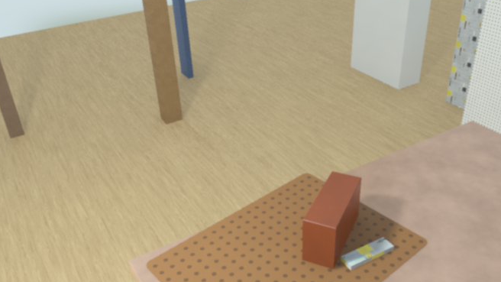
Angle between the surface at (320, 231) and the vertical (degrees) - 0°
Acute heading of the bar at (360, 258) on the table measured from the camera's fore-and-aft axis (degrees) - 63°
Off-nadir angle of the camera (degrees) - 59°
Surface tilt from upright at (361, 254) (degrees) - 90°
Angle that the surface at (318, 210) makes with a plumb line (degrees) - 90°
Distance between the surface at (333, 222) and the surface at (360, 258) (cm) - 9.8 cm
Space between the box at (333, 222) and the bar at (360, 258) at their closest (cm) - 0.5 cm
